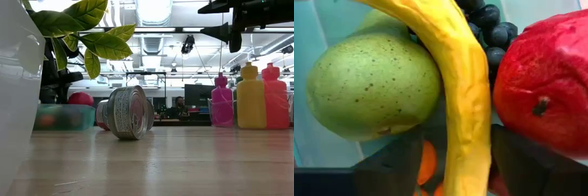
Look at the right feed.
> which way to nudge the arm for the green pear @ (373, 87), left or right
left
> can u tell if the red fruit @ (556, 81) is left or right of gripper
right
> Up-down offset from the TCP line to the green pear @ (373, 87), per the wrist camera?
1.3 inches up
